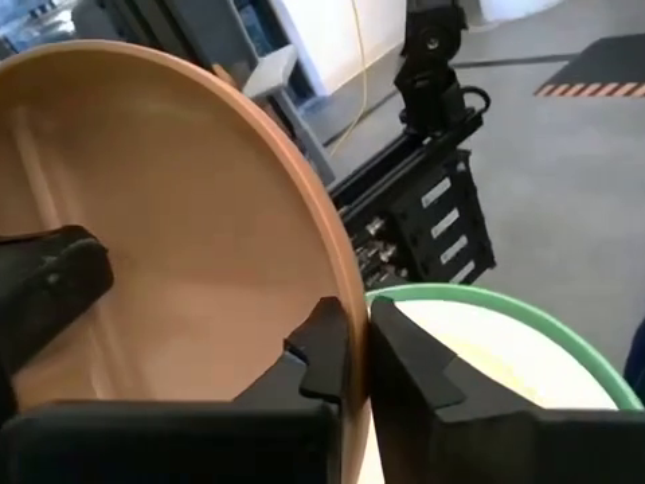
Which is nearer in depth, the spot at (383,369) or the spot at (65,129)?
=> the spot at (383,369)
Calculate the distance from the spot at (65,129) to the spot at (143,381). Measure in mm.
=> about 85 mm
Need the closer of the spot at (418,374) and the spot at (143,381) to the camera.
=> the spot at (418,374)
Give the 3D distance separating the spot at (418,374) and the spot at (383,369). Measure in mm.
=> about 12 mm
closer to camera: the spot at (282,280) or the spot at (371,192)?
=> the spot at (282,280)
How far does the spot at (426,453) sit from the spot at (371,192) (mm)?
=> about 424 mm
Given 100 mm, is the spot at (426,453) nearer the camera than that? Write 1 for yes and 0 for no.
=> 1
